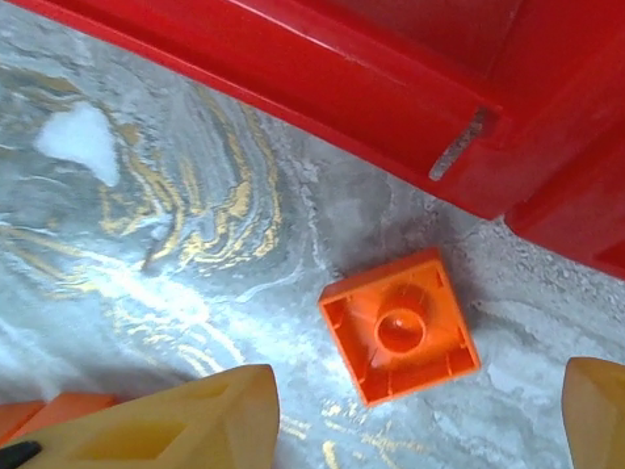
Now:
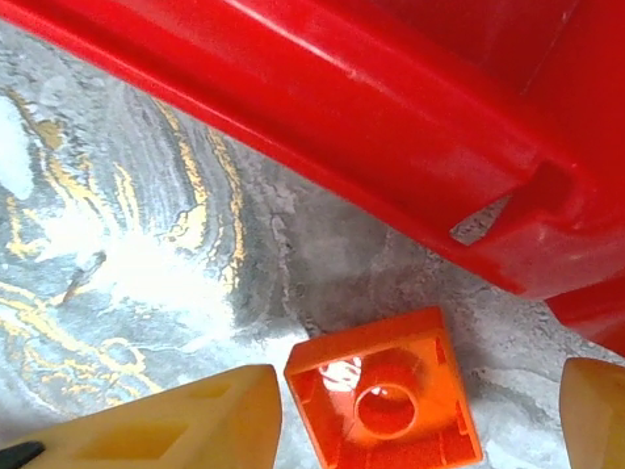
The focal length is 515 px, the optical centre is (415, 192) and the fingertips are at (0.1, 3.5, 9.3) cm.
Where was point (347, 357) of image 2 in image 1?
[366, 288]
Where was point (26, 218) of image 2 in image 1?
[114, 201]
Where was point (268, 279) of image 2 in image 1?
[301, 237]
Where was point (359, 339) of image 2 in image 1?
[374, 275]
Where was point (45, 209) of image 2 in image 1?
[128, 193]
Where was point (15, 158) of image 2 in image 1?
[104, 154]
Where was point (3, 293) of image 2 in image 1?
[97, 263]
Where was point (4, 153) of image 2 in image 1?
[96, 151]
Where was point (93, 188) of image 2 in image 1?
[163, 174]
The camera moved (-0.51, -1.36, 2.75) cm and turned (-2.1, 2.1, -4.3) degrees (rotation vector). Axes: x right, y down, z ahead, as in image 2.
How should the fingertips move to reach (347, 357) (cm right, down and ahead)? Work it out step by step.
In image 1: (366, 288)
Lens distortion: small
Corrected for the turn = (366, 288) rotated by (2.1, -2.1, 4.3) degrees = (341, 264)
Disparity in y = 264 - 357 = -93 px
Pixels from centre = 264 - 192 = 72 px
Depth = (focal length * move down - pixels from centre * move ahead) / disparity = (515 * (-1.36) - 72 * 2.75) / (-93) = (-700.4 - 198) / (-93) = -898.4 / (-93) = 9.7 cm
Right of the camera = (x - centre x) * depth / focal length = (347 - 415) * 9.7 / 515 = -1.3 cm
Down from the camera = (y - centre y) * depth / focal length = (357 - 192) * 9.7 / 515 = 3.1 cm
Offset = (right, down, depth) - fingertips = (-1.3, 3.1, 9.7) - (0.1, 3.5, 9.3) = (-1.4, -0.4, 0.4) cm
Between the fingers? yes
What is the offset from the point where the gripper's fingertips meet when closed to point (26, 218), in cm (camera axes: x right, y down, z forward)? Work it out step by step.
In image 1: (114, 201)
Lens distortion: small
Corrected for the turn = (114, 201) rotated by (2.1, -2.1, 4.3) degrees = (89, 158)
Disparity in x = 89 - 26 = 63 px
Pixels from centre = 89 - 415 = -326 px
Depth = (focal length * move right - pixels from centre * move ahead) / disparity = (515 * (-0.51) - (-326) * 2.75) / 63 = (-262.65 - (-896.5)) / 63 = 633.85 / 63 = 10.1 cm
Right of the camera = (x - centre x) * depth / focal length = (26 - 415) * 10.1 / 515 = -7.6 cm
Down from the camera = (y - centre y) * depth / focal length = (218 - 192) * 10.1 / 515 = 0.5 cm
Offset = (right, down, depth) - fingertips = (-7.6, 0.5, 10.1) - (0.1, 3.5, 9.3) = (-7.7, -3.0, 0.8) cm
Between the fingers? no
